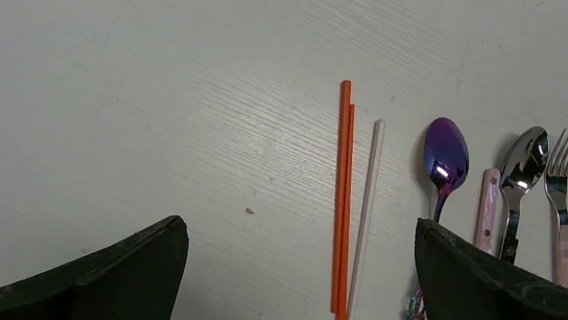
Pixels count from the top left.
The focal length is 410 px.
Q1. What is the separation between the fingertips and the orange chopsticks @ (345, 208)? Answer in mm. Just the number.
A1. 185

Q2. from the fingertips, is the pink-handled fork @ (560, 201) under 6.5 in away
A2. no

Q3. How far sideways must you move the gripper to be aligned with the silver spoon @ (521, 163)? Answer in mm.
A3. 182 to the right

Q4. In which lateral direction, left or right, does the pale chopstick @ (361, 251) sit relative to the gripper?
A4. right

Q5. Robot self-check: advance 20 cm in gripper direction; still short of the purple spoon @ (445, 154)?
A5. no

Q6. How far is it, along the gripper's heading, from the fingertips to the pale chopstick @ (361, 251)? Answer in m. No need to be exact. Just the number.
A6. 0.09

